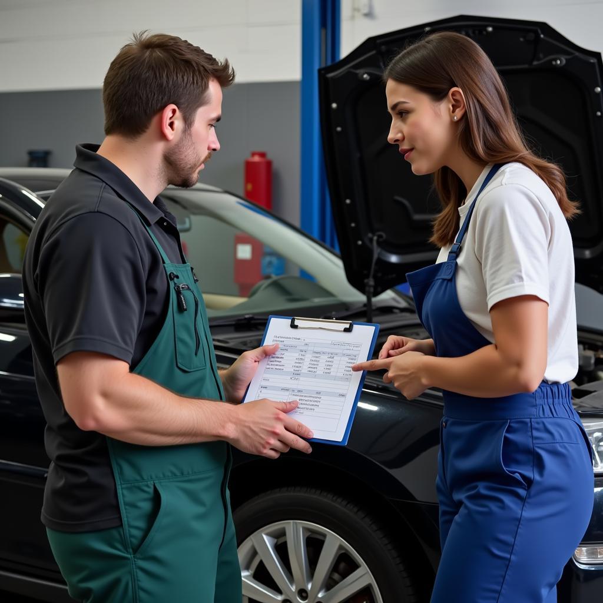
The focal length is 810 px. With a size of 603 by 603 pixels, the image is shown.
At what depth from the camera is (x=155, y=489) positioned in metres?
1.42

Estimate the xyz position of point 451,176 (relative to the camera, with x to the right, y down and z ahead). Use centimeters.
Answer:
(33, -28, 179)

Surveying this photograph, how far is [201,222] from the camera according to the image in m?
3.29

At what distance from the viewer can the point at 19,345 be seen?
97.5 inches

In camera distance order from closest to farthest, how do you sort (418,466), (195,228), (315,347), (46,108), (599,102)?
(315,347) → (418,466) → (599,102) → (195,228) → (46,108)

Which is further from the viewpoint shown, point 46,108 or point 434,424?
point 46,108

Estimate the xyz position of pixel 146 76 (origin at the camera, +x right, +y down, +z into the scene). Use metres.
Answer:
(-0.27, -0.39, 1.41)

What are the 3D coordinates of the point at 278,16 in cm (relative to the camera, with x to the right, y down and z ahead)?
(-22, -271, 772)

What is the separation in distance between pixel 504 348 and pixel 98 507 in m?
0.74

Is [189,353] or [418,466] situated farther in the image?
[418,466]

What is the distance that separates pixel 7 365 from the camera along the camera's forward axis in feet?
8.10

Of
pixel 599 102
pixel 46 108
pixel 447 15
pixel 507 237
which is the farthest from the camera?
pixel 46 108

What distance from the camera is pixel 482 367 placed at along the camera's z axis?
4.62ft

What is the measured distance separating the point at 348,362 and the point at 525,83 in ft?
4.73

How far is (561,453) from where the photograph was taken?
1.47 m

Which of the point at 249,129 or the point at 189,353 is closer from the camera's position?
the point at 189,353

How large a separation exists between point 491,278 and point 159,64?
0.69 meters

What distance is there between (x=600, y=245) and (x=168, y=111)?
187 cm

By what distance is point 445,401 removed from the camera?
5.31 ft

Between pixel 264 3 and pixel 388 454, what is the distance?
6552mm

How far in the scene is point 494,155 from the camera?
1550 mm

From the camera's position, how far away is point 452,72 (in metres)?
1.57

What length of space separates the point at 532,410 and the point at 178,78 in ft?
2.85
